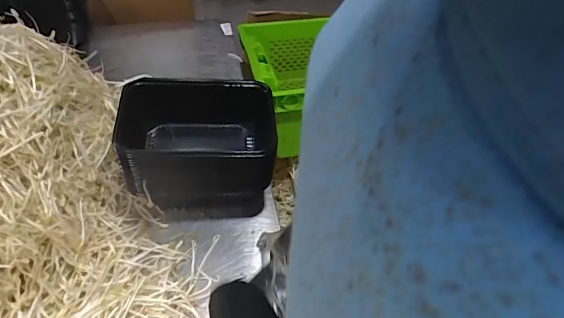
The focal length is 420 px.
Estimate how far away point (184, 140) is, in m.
0.48
